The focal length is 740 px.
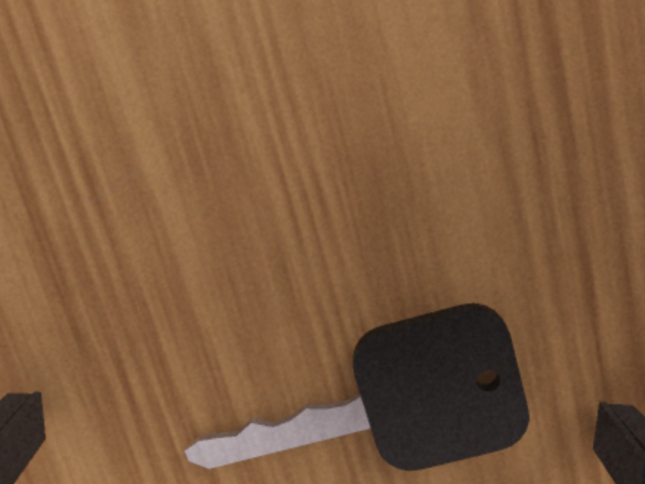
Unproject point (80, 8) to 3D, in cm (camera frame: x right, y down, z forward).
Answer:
(-3.7, -3.6, 11.4)

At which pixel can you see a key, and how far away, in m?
(407, 397), 0.125 m

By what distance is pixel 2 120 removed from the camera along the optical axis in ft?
0.39

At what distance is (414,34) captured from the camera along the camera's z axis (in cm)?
11.3

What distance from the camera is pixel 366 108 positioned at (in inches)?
4.58

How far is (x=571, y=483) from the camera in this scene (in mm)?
132

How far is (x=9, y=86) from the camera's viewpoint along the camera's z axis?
11.7 cm

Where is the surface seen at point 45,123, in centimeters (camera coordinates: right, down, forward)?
(-4.4, -1.9, 11.9)

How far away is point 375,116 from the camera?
0.383 feet

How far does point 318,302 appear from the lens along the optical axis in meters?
0.12

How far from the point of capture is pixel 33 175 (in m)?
0.12
